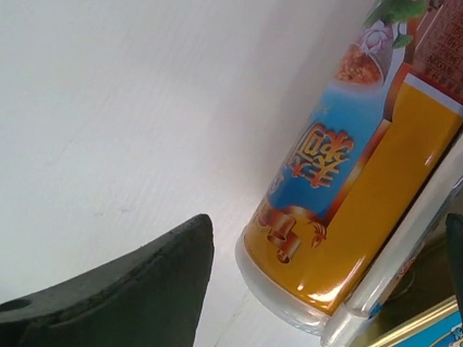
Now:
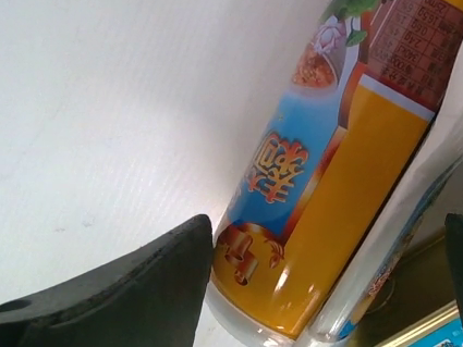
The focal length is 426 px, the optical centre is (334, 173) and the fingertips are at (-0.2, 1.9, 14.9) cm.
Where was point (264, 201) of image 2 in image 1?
[308, 186]
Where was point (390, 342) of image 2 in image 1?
[414, 322]
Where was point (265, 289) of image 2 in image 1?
[306, 268]
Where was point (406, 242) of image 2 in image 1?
[433, 230]
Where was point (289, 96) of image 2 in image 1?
[334, 91]
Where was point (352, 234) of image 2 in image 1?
[389, 218]
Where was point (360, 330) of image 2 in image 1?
[382, 314]
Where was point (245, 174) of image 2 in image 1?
[286, 162]
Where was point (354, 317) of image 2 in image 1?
[383, 298]
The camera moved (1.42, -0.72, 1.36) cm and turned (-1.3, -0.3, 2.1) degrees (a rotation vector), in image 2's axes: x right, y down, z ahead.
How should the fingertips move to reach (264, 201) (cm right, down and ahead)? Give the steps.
Match in image 1: (308, 186)
Lens distortion: small
Without the rotation = (308, 186) rotated by (1.3, 0.3, -2.1) degrees = (311, 177)
Disparity in x = 311 − 264 = 47 px
Pixels from centre = 311 − 334 = -23 px
Depth = (focal length × move right − pixels from centre × move ahead) ÷ disparity = (426 × 1.42 − (-23) × 1.36) ÷ 47 = (604.92 − (-31.28)) ÷ 47 = 636.2 ÷ 47 = 13.5 cm
Right of the camera = (x − centre x) × depth ÷ focal length = (264 − 334) × 13.5 ÷ 426 = -2.2 cm
Down from the camera = (y − centre y) × depth ÷ focal length = (201 − 173) × 13.5 ÷ 426 = 0.9 cm
From the fingertips = (right, down, depth) − fingertips = (-2.2, 0.9, 13.5) − (-0.2, 1.9, 14.9) = (-2.0, -1.0, -1.4) cm
Between the fingers? maybe
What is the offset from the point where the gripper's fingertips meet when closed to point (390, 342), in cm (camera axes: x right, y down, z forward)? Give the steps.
Match in image 1: (414, 322)
Lens distortion: small
Without the rotation = (414, 322) rotated by (1.3, 0.3, -2.1) degrees = (421, 308)
Disparity in y = 308 − 342 = -34 px
Pixels from centre = 308 − 173 = 135 px
Depth = (focal length × move down − pixels from centre × move ahead) ÷ disparity = (426 × (-0.72) − 135 × 1.36) ÷ (-34) = (-306.72 − 183.6) ÷ (-34) = -490.32 ÷ (-34) = 14.4 cm
Right of the camera = (x − centre x) × depth ÷ focal length = (390 − 334) × 14.4 ÷ 426 = 1.9 cm
Down from the camera = (y − centre y) × depth ÷ focal length = (342 − 173) × 14.4 ÷ 426 = 5.7 cm
From the fingertips = (right, down, depth) − fingertips = (1.9, 5.7, 14.4) − (-0.2, 1.9, 14.9) = (2.1, 3.8, -0.5) cm
Between the fingers? no
